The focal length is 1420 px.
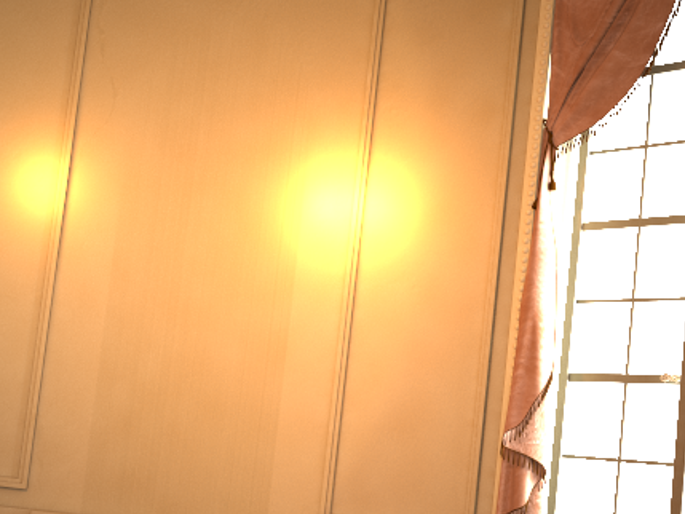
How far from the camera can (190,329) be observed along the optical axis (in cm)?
623

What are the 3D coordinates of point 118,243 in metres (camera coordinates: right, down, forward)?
(-1.00, -0.06, 6.34)

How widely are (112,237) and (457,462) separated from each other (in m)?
1.88

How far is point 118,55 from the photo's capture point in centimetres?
648

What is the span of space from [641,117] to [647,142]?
122 mm

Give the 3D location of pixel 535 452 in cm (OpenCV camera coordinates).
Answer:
(74, 75, 544)

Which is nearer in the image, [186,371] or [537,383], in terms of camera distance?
[537,383]

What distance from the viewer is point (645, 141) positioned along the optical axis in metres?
5.68

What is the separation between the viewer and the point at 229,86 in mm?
6396

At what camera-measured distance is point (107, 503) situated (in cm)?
615

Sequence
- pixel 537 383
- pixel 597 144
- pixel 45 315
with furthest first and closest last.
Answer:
pixel 45 315
pixel 597 144
pixel 537 383

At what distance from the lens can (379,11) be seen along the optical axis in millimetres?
6223

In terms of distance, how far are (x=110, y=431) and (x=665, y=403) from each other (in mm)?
2402

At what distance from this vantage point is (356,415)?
593 centimetres

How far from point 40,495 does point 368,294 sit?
1.70 meters

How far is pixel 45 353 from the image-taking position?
20.6ft

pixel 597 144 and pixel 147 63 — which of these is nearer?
pixel 597 144

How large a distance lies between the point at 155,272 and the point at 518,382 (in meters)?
1.80

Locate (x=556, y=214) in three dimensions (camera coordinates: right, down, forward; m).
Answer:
(0.88, -0.17, 5.85)

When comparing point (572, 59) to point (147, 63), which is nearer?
point (572, 59)

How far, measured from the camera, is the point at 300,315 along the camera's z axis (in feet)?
20.0

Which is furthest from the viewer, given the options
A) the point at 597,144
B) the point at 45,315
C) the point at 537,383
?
the point at 45,315

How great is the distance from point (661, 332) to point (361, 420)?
130 centimetres
